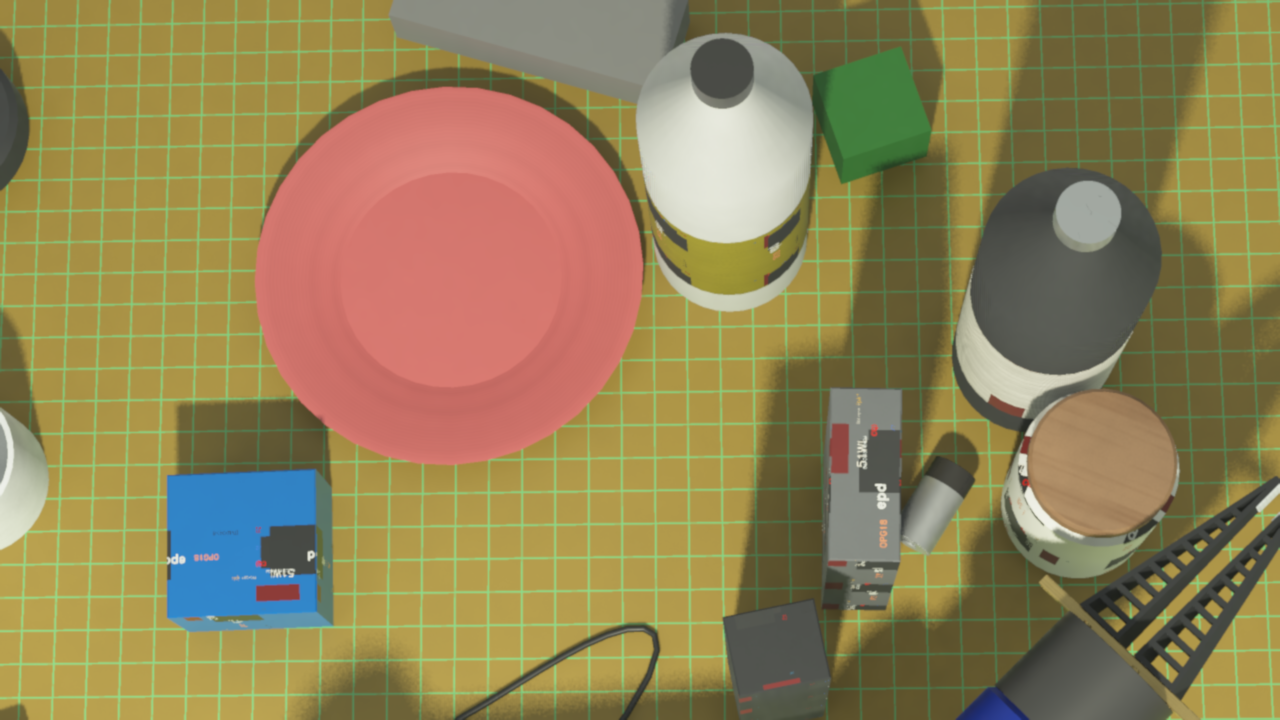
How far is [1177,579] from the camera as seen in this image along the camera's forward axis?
1435mm

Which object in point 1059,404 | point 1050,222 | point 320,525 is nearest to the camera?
point 1050,222

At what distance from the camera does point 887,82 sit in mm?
1635

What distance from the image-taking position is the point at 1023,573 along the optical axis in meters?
1.62

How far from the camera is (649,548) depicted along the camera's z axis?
1637mm

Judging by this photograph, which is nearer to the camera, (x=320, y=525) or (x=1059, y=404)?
(x=1059, y=404)

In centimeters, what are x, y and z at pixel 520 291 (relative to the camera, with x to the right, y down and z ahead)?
(-6.8, -3.9, 166.8)

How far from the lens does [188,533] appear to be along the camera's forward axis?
1.59m

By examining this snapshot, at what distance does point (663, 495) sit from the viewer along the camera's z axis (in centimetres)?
164.3

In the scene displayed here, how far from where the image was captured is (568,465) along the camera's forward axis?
1649 millimetres

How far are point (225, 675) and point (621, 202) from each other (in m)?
0.35

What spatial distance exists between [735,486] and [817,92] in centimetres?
22.7

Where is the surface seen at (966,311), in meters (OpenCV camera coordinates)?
(0.171, -0.025, 1.531)

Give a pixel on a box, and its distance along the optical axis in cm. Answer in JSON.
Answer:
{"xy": [778, 662], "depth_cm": 142.0}

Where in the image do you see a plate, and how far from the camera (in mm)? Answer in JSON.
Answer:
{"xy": [448, 275], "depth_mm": 1672}

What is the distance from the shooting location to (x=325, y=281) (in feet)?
5.48

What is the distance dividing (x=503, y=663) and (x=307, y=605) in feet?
0.40

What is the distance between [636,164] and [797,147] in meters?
0.26

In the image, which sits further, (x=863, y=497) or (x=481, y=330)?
(x=481, y=330)
